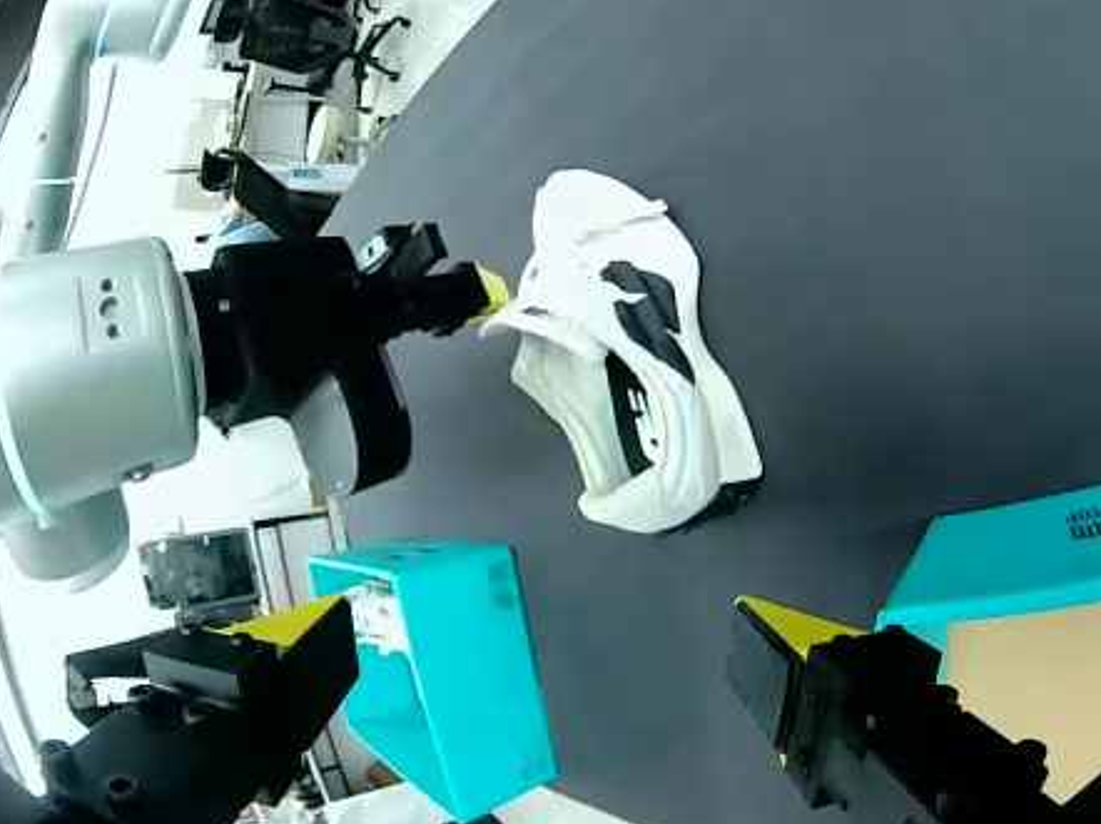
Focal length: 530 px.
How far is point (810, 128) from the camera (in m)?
0.281
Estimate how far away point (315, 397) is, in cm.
20.7
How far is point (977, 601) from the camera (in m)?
0.123
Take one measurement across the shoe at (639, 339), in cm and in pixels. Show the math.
Real size: about 13.2 cm
Edges: (532, 398), (698, 307)
Size in the image = sqrt((698 - 532)^2 + (398 - 307)^2) = 189 px
